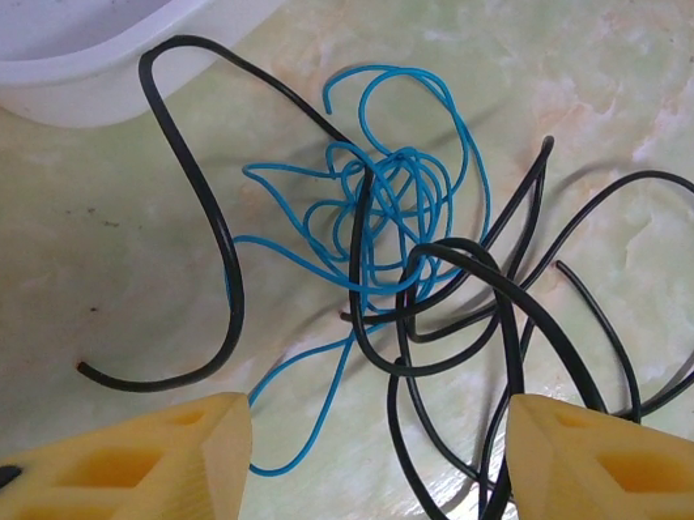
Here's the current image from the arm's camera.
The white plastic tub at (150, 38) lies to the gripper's left.
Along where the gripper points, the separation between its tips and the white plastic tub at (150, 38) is 0.068 m.
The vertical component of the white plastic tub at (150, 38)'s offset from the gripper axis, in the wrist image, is 0.051 m up.
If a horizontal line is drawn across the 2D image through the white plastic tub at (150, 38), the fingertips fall below it.
